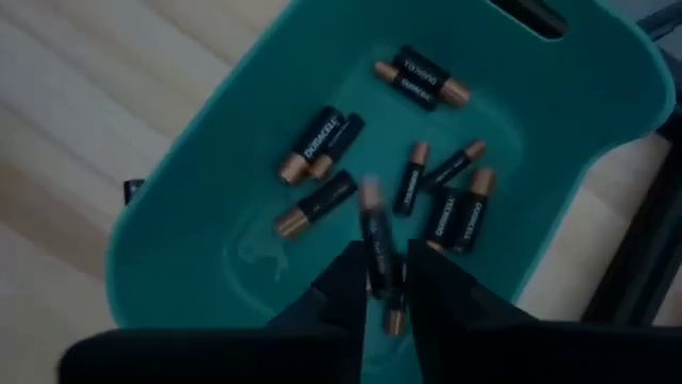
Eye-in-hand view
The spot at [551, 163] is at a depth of 18 centimeters.
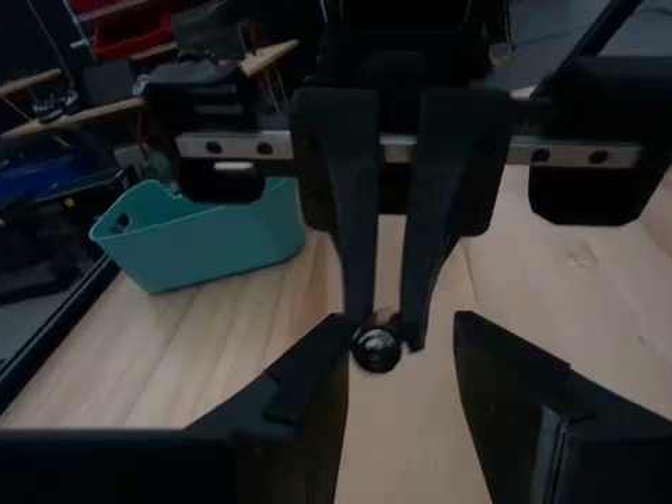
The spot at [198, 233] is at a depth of 40 centimeters.
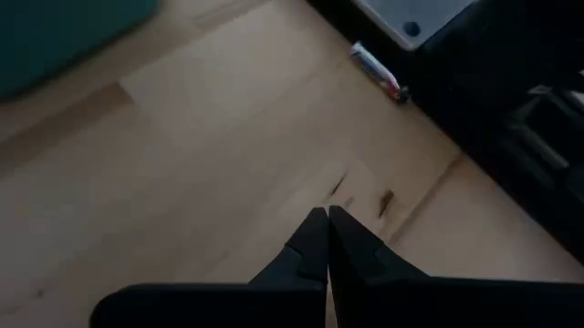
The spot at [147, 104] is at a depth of 13 centimeters.
